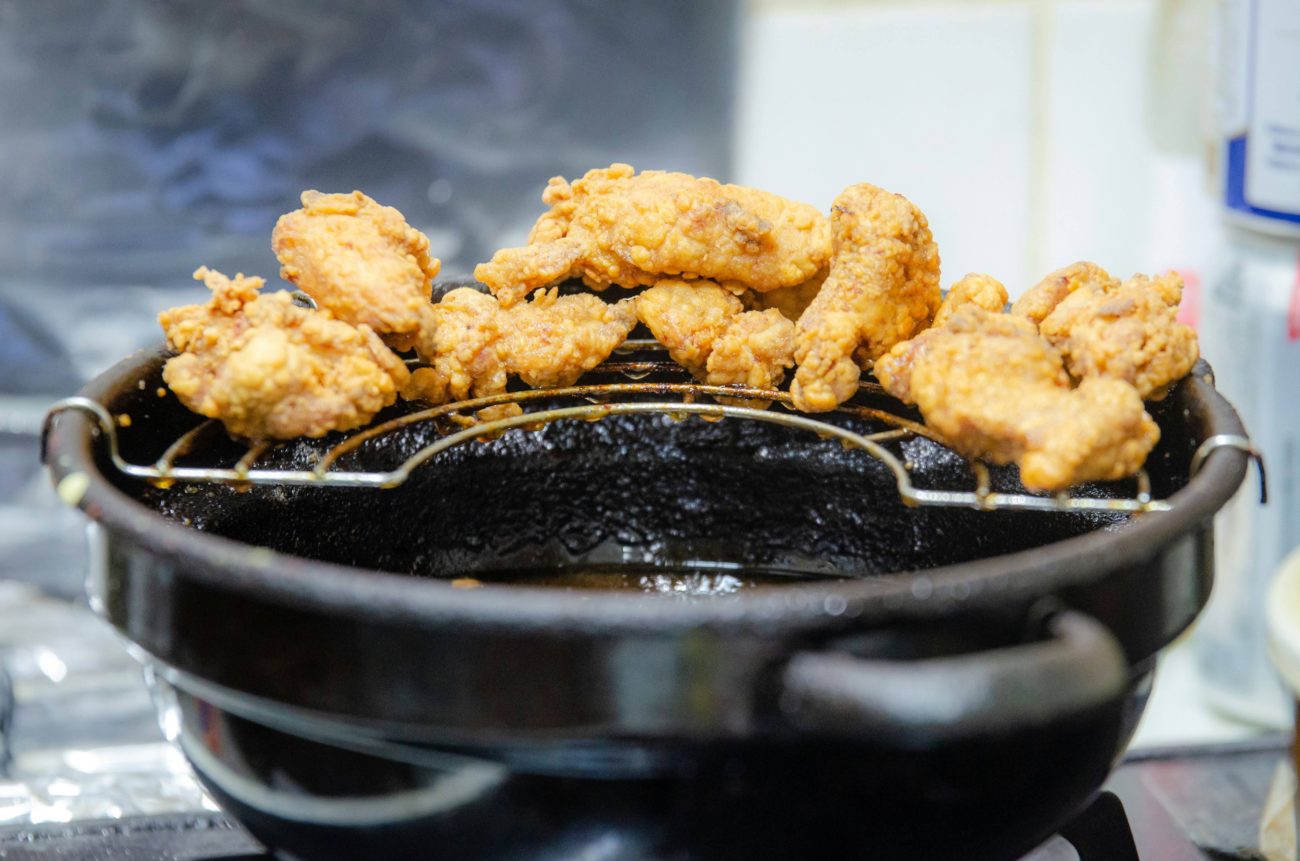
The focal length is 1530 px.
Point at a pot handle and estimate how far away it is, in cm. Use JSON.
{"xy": [958, 688], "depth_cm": 25.5}
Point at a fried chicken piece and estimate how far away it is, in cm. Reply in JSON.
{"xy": [662, 234], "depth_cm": 39.0}
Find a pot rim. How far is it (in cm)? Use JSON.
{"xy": [637, 606], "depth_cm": 26.8}
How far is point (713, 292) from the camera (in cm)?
40.3
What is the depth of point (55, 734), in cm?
57.0
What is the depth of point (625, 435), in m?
0.444
